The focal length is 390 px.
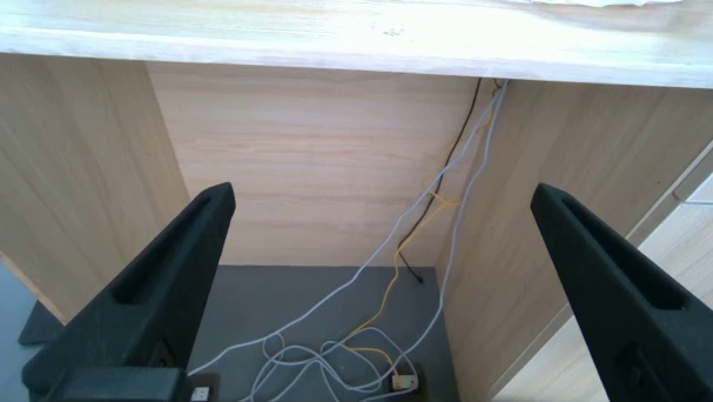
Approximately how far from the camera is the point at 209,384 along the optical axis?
1.045 metres

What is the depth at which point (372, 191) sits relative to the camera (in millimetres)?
1087

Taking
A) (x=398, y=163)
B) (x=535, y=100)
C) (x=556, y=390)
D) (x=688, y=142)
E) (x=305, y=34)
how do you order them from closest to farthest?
(x=305, y=34), (x=688, y=142), (x=535, y=100), (x=556, y=390), (x=398, y=163)

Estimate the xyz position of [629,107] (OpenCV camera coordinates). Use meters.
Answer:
(0.354, -0.121, 0.523)

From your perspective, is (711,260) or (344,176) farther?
(344,176)

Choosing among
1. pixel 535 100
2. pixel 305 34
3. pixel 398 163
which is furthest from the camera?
pixel 398 163

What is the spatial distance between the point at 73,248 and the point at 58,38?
0.413m

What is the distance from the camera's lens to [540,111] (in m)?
0.724

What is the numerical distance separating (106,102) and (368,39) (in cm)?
59.3

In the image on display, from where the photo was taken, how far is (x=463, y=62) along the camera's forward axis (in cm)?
28.6

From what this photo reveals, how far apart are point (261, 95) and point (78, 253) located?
1.539ft

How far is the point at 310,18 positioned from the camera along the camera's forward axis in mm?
318

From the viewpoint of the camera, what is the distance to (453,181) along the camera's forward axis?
3.452 ft

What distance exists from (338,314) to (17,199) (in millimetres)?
872

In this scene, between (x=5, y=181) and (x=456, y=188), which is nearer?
(x=5, y=181)

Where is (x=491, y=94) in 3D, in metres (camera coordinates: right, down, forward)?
(0.288, -0.227, 0.860)

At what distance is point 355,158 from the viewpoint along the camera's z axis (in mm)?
1008

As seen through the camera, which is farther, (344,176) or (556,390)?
(344,176)

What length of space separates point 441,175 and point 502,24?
28.02 inches

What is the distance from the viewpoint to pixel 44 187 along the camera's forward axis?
1.707ft

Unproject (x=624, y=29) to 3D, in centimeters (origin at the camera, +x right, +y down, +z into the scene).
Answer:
(22.7, -14.5, 34.4)

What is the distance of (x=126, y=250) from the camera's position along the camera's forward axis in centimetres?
73.6

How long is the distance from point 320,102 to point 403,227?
47.2 centimetres
